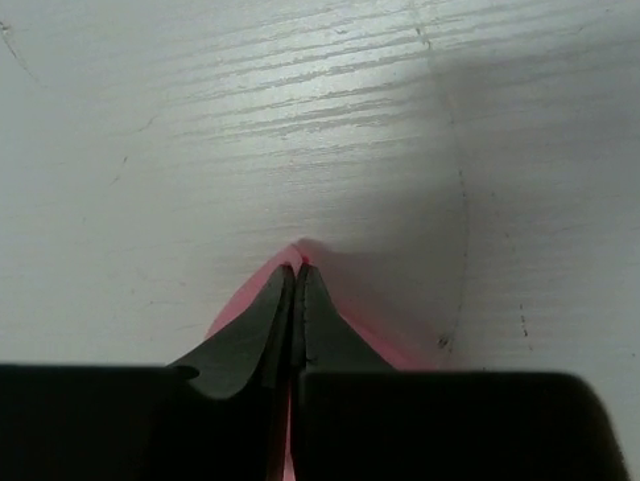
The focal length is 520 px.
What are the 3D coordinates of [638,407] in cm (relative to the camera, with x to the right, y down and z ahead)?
(8.9, 4.6, 14.4)

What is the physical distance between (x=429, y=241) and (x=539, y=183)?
0.106 ft

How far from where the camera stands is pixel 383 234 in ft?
0.481

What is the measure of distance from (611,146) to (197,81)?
11.2 centimetres

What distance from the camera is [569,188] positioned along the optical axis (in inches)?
5.24

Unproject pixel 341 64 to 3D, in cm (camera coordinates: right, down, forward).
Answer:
(0.6, -4.7, 13.7)

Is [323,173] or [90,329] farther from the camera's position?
[90,329]

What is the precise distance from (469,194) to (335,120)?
0.136 feet

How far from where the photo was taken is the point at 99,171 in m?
0.160

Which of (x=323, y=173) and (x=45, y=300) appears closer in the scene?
(x=323, y=173)

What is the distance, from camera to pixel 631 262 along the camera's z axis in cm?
13.5

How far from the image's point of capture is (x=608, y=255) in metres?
0.135

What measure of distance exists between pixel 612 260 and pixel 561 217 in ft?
0.059

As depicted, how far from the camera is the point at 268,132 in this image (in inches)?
5.74

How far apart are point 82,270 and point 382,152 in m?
0.106

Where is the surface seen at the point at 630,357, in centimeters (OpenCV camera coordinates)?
(8.5, 3.2, 14.1)

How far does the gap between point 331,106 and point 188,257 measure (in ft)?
0.211

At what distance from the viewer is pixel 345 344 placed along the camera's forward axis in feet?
0.297

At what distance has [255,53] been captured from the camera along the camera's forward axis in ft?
0.462

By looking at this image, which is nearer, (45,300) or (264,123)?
(264,123)

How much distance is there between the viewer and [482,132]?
134 mm
